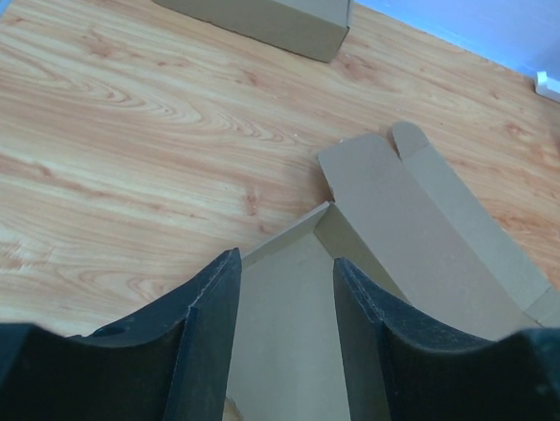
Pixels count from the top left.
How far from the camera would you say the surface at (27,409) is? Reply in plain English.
Looks like 36 millimeters.
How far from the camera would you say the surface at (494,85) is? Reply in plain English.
Looks like 658 millimeters.
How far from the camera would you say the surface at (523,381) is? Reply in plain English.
Looks like 34 millimeters.
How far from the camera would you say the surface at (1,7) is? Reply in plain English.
Looks like 435 millimeters.
